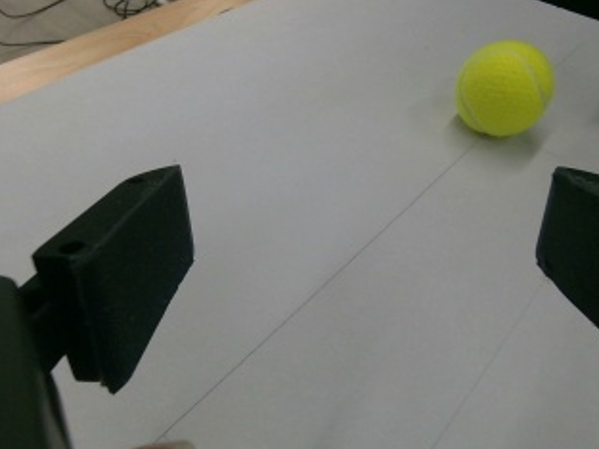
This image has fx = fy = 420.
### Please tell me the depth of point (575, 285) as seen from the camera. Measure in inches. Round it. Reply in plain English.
The camera sees point (575, 285) at a depth of 3 inches.

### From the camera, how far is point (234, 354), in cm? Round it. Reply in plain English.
The distance from the camera to point (234, 354) is 21 centimetres.

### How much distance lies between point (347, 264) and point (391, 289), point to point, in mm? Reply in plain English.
distance from point (347, 264) to point (391, 289) is roughly 29 millimetres

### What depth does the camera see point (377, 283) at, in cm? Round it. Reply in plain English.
Point (377, 283) appears at a camera distance of 23 centimetres.

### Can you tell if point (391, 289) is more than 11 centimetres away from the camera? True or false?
true

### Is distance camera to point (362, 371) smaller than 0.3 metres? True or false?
true

